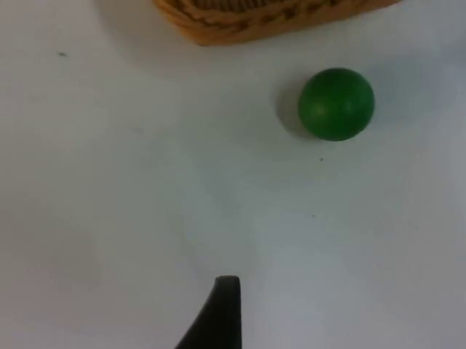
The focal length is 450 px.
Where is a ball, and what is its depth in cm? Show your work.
Pixel: (336, 103)
Opposite edges: (298, 104), (374, 104)
Apparent span = 374 - 298 = 76 px
Real span ≈ 4.3 cm
Distance from the camera = focal length · real span / apparent span = 450 · 4.3 / 76 = 25.5 cm
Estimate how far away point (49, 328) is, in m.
0.233
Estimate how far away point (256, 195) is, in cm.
26.8
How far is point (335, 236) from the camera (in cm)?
27.3
